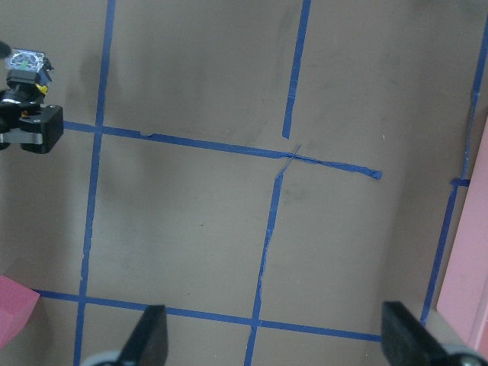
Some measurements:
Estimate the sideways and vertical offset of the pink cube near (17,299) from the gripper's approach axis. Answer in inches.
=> 12.3 inches to the left / 4.9 inches down
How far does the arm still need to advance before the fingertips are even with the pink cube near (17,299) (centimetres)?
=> 28.5 centimetres
